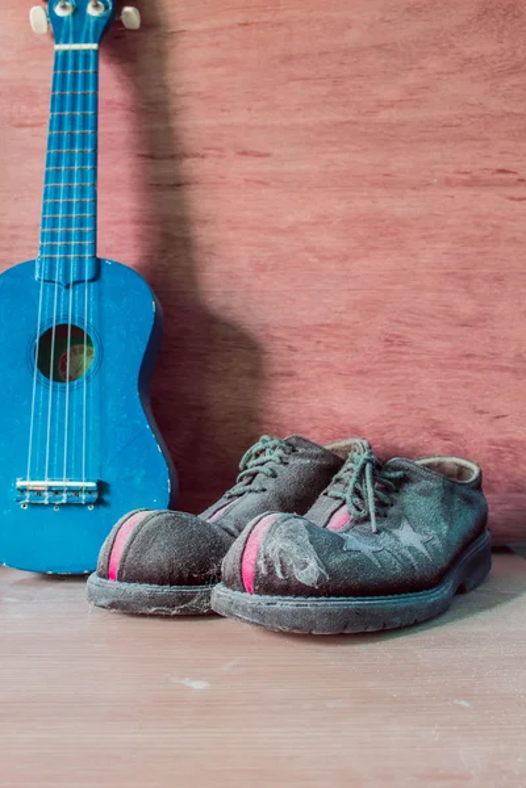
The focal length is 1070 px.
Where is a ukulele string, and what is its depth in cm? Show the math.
Location: (86, 331)
Edges: (82, 501), (90, 55)
Size in pixels = sqrt((90 - 82)**2 + (501 - 55)**2) = 446 px
Actual size ~ 38.0 cm
Depth = focal length * actual size / size in pixels = 1070 * 38.0 / 446 = 91.2 cm
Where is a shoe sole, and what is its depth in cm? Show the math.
Location: (357, 607)
Edges: (217, 612), (485, 575)
Size in pixels = sqrt((485 - 217)**2 + (612 - 575)**2) = 271 px
Actual size ~ 16.8 cm
Depth = focal length * actual size / size in pixels = 1070 * 16.8 / 271 = 66.3 cm
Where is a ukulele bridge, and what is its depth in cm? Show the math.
Location: (57, 493)
Edges: (16, 490), (97, 493)
Size in pixels = sqrt((97 - 16)**2 + (493 - 490)**2) = 81 px
Actual size ~ 6.3 cm
Depth = focal length * actual size / size in pixels = 1070 * 6.3 / 81 = 83.2 cm
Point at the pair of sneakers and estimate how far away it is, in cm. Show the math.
Location: (309, 543)
Edges: (88, 582), (487, 515)
Size in pixels = sqrt((487 - 88)**2 + (582 - 515)**2) = 405 px
Actual size ~ 26.5 cm
Depth = focal length * actual size / size in pixels = 1070 * 26.5 / 405 = 70.0 cm
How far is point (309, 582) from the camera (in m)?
0.656
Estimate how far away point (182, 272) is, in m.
0.957
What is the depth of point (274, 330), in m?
0.952
